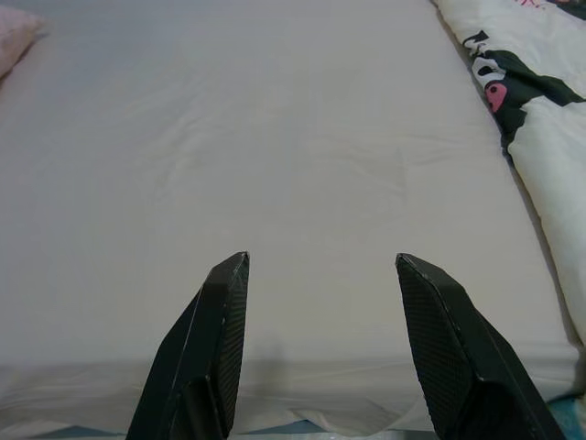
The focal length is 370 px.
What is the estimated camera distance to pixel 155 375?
0.069 meters

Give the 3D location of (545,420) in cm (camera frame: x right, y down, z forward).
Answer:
(4.3, 3.5, 6.1)

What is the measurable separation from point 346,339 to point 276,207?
0.152m

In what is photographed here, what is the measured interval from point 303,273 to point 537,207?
26.7 cm

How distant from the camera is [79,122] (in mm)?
485

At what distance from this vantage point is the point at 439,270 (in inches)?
3.76

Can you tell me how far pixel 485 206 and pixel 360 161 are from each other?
0.487 ft

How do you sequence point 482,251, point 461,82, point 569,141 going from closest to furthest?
1. point 482,251
2. point 569,141
3. point 461,82

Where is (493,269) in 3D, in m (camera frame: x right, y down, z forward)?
(0.198, 0.055, 0.356)

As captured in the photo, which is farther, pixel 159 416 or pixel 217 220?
pixel 217 220

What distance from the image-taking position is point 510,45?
0.569m

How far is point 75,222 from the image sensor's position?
1.239 feet

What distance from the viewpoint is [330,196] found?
40.5cm

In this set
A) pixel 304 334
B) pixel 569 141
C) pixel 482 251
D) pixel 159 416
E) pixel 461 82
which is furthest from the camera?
pixel 461 82

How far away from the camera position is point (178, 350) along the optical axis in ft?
0.237

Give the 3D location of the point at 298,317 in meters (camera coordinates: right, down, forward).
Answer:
(0.006, 0.090, 0.318)

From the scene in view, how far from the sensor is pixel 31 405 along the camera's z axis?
325 mm

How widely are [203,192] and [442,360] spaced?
0.354 meters

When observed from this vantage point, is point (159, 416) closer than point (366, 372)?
Yes

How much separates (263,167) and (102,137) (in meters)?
0.213

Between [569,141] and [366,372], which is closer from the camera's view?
[366,372]

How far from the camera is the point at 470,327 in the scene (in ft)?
0.245

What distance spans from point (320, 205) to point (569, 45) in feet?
1.856
